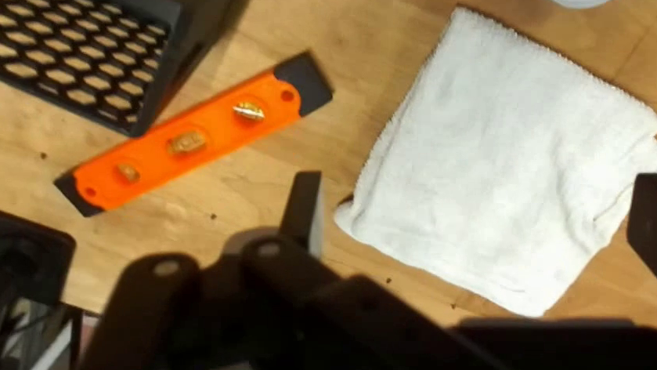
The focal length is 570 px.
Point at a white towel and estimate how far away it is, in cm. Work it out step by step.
Pixel: (515, 146)
Endpoints: (396, 111), (611, 236)
Size in the image = √((611 − 396)² + (236 − 111)²) = 249 px
True size ≈ 19.7 cm
Depth = focal length × true size / size in the image = 570 × 19.7 / 249 = 45.1 cm
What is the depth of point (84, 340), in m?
1.009
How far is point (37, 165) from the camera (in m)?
0.454
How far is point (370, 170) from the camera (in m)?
0.435
